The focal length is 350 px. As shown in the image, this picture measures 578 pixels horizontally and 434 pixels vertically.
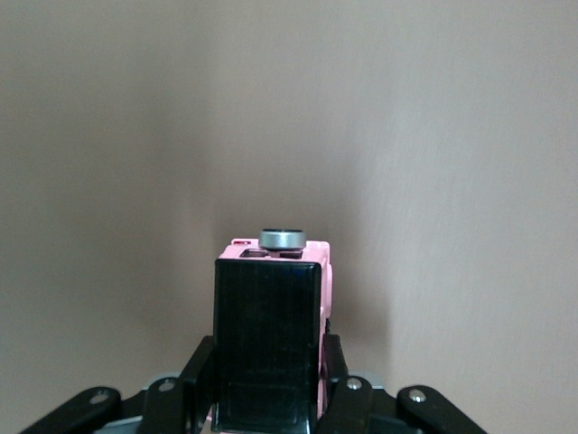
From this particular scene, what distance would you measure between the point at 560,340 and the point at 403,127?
0.13 meters

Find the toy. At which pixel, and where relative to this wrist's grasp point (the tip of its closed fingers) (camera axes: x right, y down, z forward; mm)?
[269, 330], offset (2, -19, -27)

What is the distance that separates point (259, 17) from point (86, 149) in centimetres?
12.2

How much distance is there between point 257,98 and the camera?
18.8cm

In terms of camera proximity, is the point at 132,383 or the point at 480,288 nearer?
the point at 480,288

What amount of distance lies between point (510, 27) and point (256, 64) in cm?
13.0

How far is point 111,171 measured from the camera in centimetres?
19.7

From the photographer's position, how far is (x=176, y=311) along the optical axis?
0.632 feet

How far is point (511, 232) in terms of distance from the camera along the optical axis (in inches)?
6.85

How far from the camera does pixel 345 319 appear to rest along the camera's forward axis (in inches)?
7.19

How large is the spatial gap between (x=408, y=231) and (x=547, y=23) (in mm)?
123

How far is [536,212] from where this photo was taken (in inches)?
6.80

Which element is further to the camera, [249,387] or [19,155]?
[19,155]

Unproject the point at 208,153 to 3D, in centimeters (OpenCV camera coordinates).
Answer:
(-4.6, -3.7, 19.1)

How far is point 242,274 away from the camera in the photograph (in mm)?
138

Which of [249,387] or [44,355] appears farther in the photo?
[44,355]

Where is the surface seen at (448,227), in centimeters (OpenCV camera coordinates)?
(8.0, 0.3, 17.7)

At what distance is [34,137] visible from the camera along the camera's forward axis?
0.20 metres
